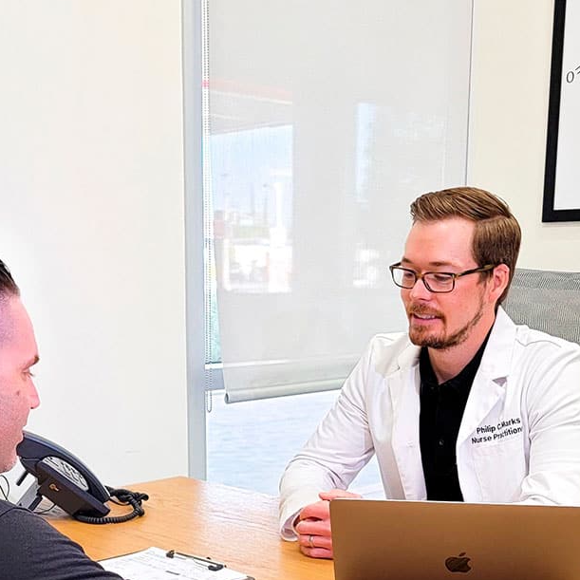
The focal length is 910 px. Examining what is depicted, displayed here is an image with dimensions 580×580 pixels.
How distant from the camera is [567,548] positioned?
1.14m

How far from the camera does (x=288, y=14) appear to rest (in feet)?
9.63

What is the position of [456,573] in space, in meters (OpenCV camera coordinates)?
(0.22, 0.37, 1.18)

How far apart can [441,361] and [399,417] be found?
0.15 meters

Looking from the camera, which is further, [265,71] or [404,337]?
[265,71]

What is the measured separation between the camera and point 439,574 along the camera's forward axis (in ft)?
3.91

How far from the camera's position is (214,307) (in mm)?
2781

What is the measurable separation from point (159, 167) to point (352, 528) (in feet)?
5.45

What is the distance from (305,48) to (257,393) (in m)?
1.12

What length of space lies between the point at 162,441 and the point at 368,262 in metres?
1.04

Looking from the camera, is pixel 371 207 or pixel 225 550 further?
pixel 371 207

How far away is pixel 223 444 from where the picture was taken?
287cm

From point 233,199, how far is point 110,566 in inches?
62.9

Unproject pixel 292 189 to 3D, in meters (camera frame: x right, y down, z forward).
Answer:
(0.01, -0.32, 2.96)

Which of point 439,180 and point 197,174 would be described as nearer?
point 197,174

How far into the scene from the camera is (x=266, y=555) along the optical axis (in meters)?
1.52

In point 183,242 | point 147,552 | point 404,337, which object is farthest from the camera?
point 183,242

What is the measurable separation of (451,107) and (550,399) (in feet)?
6.55

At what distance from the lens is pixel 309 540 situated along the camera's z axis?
152 centimetres

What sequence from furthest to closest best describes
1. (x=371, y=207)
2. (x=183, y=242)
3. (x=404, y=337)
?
(x=371, y=207) → (x=183, y=242) → (x=404, y=337)

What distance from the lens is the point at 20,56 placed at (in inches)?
90.8

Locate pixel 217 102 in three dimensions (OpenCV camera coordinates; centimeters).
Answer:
(-22, -57, 278)

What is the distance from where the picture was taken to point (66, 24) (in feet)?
7.89
